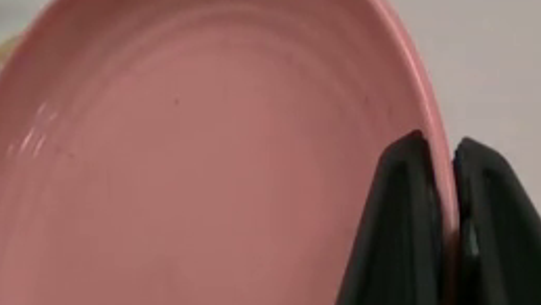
Q: which is deeper the surface at (489, 197) or the pink plate located at (151, 241)
(A) the surface at (489, 197) (B) the pink plate located at (151, 241)
A: (B) the pink plate located at (151, 241)
Q: which is deeper the surface at (38, 78) or the surface at (477, 232)
(A) the surface at (38, 78) (B) the surface at (477, 232)
A: (A) the surface at (38, 78)
Q: which is deeper the surface at (234, 132) or the surface at (7, 24)
(A) the surface at (7, 24) (B) the surface at (234, 132)
A: (A) the surface at (7, 24)
Q: which is deeper the surface at (222, 13) or the surface at (508, 80)
(A) the surface at (222, 13) (B) the surface at (508, 80)
A: (B) the surface at (508, 80)
Q: What's the 3D distance the pink plate located at (151, 241) to the surface at (508, 80)?
(A) 36.8 cm (B) 67.0 cm (C) 122.0 cm
A: (A) 36.8 cm
